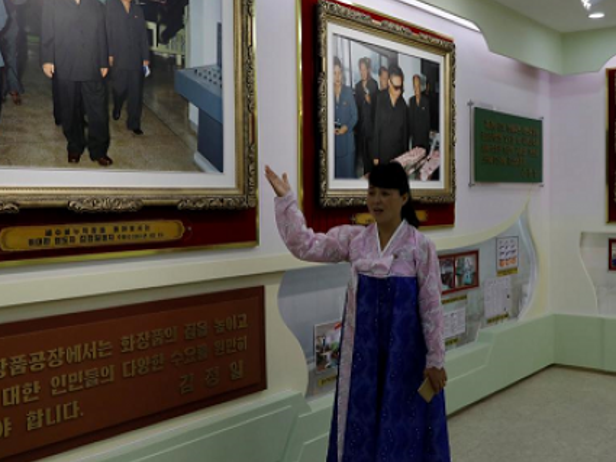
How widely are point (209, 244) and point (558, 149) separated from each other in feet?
14.6

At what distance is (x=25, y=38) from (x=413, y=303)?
1908mm

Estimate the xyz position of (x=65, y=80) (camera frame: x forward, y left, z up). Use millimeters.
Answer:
(2681, 949, 593)

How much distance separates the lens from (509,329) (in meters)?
5.77

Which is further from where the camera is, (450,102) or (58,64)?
(450,102)

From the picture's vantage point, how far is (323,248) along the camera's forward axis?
310 cm

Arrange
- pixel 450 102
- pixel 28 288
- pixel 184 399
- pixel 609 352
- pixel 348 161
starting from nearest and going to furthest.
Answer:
pixel 28 288 < pixel 184 399 < pixel 348 161 < pixel 450 102 < pixel 609 352

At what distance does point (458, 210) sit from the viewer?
5193 millimetres

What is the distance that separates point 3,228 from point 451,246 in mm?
3355

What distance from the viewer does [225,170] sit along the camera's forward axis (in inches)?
129

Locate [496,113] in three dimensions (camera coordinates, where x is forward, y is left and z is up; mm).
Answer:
(5618, -1596, 995)

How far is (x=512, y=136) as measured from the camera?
583 cm

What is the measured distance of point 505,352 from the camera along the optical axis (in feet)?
18.7

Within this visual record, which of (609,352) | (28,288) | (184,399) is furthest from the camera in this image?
(609,352)

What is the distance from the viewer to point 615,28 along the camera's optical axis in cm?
605

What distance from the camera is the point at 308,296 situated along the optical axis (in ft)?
12.7

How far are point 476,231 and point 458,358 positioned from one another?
3.45 feet

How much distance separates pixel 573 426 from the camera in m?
4.81

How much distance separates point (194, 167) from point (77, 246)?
2.21ft

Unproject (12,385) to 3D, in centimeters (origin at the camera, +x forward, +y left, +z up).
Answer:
(257, 110, -58)

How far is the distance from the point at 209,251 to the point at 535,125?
4086 mm

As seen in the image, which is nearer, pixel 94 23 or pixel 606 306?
pixel 94 23
